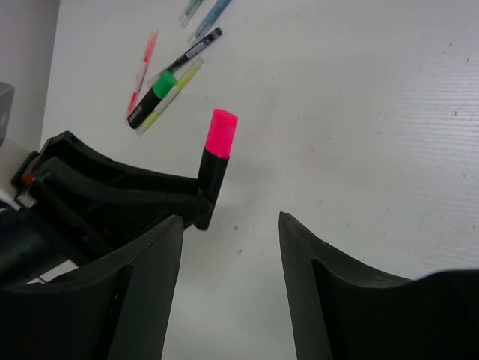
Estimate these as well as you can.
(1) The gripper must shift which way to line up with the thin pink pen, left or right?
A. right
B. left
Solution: B.
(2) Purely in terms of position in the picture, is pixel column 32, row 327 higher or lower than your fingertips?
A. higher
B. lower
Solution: B.
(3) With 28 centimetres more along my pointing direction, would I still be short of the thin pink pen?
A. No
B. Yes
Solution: B.
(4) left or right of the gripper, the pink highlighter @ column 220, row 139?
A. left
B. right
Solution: A.
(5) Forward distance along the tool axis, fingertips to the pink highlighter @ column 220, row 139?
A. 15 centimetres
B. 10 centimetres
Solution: B.
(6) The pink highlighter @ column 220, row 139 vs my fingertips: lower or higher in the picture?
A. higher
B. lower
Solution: A.
